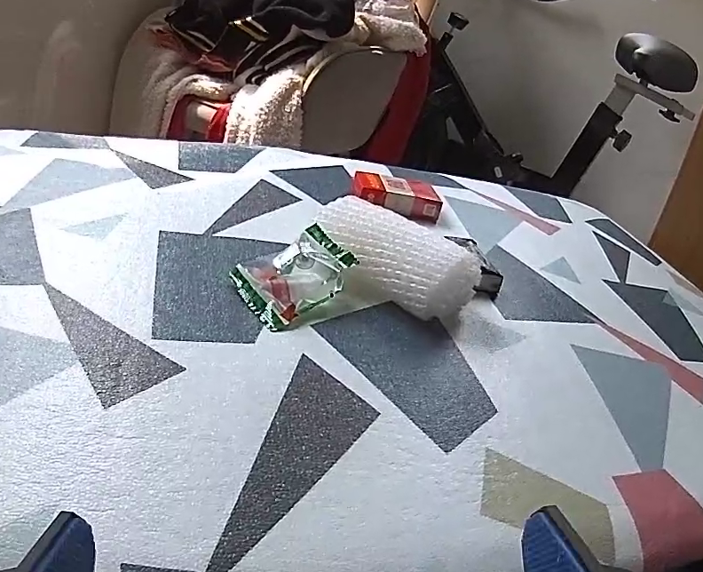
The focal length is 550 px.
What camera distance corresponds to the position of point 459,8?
1.56 metres

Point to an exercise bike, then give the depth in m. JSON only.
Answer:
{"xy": [602, 123], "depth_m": 1.150}

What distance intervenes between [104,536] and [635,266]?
662 mm

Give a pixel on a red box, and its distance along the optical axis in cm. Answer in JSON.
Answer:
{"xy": [398, 196], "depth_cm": 56.1}

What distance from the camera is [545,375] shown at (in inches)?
14.78

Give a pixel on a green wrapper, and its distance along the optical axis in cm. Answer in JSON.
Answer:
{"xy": [296, 288], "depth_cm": 37.5}

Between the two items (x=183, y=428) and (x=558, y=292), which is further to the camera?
(x=558, y=292)

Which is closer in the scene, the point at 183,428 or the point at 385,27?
the point at 183,428

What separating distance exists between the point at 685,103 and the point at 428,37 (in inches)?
25.50

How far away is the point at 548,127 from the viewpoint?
1.47m

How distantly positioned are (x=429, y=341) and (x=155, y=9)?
1.20 meters

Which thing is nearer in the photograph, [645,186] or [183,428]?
[183,428]

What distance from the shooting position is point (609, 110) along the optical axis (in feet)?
3.71

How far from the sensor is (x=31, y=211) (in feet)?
1.35

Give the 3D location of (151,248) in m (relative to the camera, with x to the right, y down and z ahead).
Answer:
(-0.154, -0.032, 0.403)

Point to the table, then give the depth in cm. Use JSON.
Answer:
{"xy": [43, 390], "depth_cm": 25.3}

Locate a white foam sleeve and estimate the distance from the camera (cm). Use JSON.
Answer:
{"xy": [402, 266], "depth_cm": 39.0}

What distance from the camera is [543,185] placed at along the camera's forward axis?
4.197 ft

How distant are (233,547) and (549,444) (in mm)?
201

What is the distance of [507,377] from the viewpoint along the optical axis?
0.36m

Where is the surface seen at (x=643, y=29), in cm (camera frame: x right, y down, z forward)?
(79.6, -71.6, 121.8)

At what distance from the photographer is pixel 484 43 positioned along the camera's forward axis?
154.0cm
